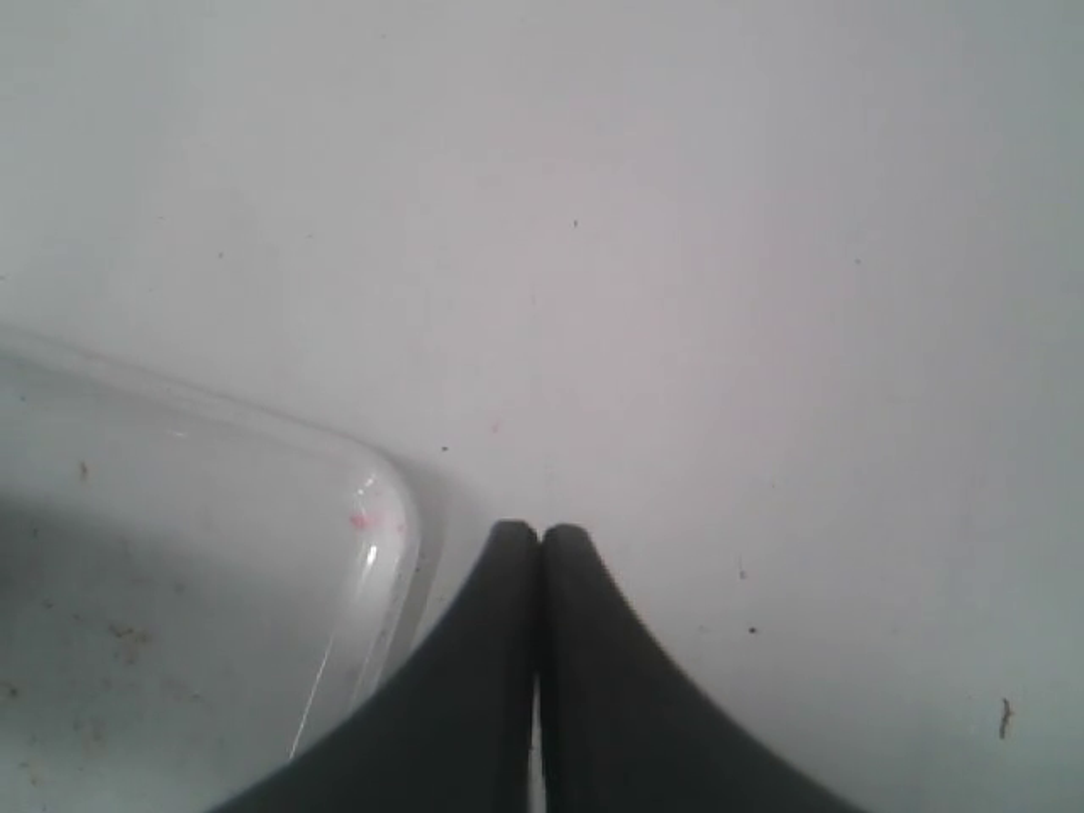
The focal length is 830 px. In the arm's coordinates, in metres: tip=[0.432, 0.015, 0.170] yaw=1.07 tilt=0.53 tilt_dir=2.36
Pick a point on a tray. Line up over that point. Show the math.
Tray: pixel (366, 507)
Spot straight below the gripper: (448, 535)
Error right in the image: about -0.027 m
Error up in the image: about 0.009 m
Image right, in the arm's axes = (cos(yaw), sin(yaw)) = (cos(1.07), sin(1.07)) = (0.480, 0.877)
Image up, in the arm's axes = (-sin(yaw), cos(yaw)) = (-0.877, 0.480)
Move = error right * image right + error up * image up = -0.027 * (0.480, 0.877) + 0.009 * (-0.877, 0.480) = (-0.021, -0.019) m
Goal = tip + move = (0.432, 0.015) + (-0.021, -0.019) = (0.411, -0.004) m
Length of the move = sqrt((-0.021)^2 + (-0.019)^2) = 0.028 m
Lined up before moving (within 0.02 m)? 0.028 >= 0.02, so no
